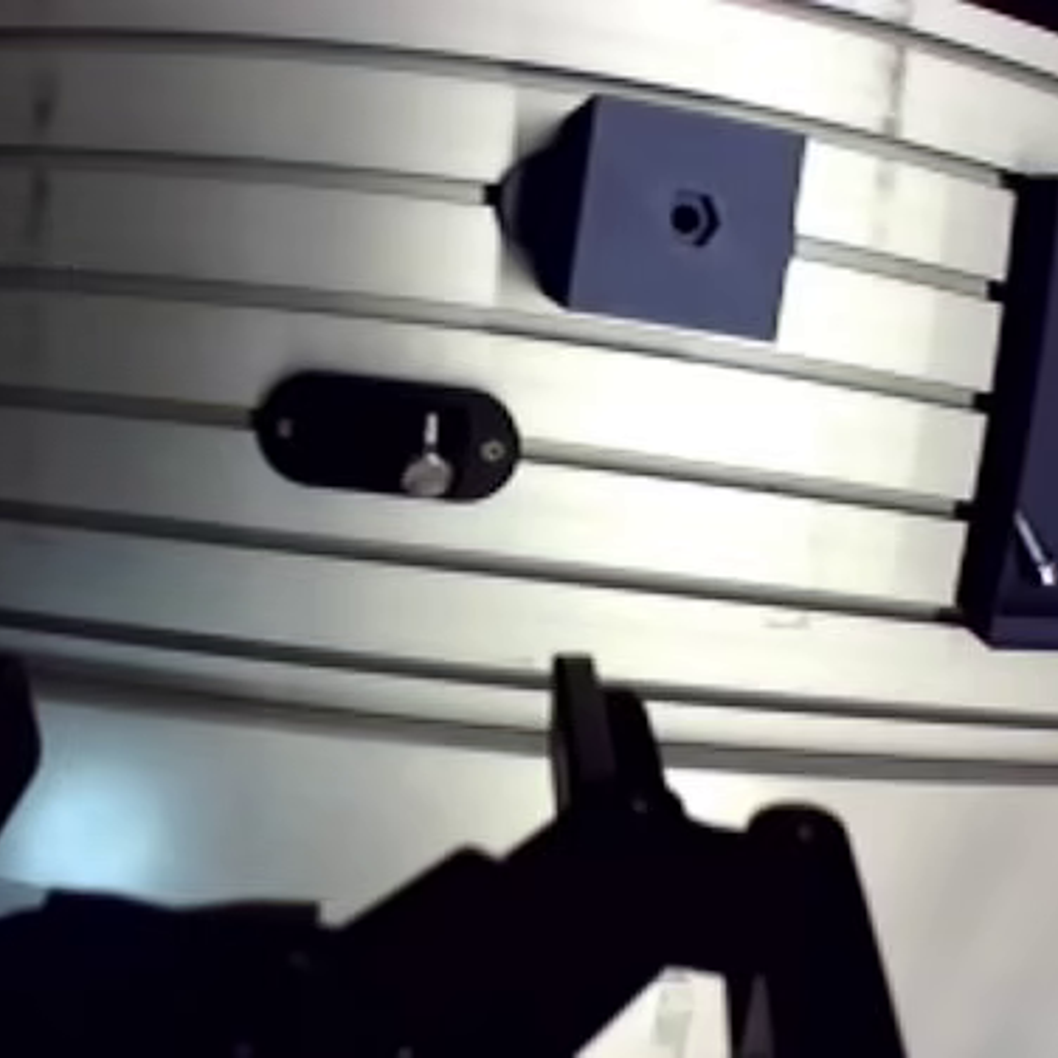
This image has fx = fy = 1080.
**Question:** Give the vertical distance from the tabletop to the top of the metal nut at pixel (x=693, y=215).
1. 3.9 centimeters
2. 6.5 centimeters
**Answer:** 2. 6.5 centimeters

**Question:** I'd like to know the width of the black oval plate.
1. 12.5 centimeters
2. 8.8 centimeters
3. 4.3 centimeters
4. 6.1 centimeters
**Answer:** 3. 4.3 centimeters

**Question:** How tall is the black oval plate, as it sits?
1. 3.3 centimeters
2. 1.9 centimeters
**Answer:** 2. 1.9 centimeters

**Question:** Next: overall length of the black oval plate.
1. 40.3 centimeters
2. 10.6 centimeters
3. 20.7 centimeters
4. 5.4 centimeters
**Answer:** 2. 10.6 centimeters

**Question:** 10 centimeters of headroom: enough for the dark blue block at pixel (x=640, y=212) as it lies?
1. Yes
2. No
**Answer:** 1. Yes

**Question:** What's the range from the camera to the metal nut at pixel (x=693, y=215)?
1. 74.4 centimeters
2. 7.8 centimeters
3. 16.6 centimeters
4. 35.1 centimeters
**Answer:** 4. 35.1 centimeters

